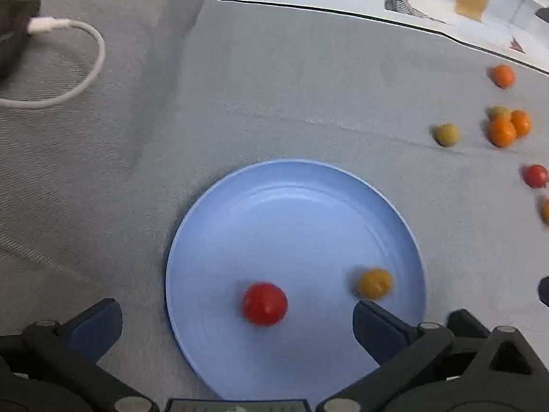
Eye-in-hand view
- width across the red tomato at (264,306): 3.1 cm
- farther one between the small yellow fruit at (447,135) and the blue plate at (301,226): The small yellow fruit
